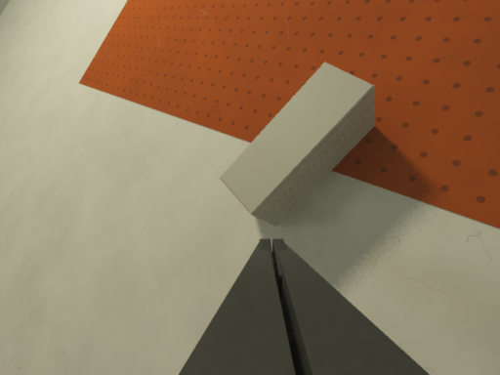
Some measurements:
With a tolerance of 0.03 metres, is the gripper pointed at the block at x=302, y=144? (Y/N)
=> N.
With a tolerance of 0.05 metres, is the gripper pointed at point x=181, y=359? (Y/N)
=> N.
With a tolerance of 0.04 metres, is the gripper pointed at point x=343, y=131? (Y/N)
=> N.
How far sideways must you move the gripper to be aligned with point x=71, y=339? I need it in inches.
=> Seen from the wrist camera, point x=71, y=339 is offset from the fingertips by 6.9 inches to the left.
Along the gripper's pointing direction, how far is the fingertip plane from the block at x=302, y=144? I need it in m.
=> The approach depth from the fingertips to the block at x=302, y=144 is about 0.033 metres.
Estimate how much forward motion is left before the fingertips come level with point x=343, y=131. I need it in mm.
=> The forward offset of point x=343, y=131 from the gripper's fingertips along the tool axis is 39 millimetres.
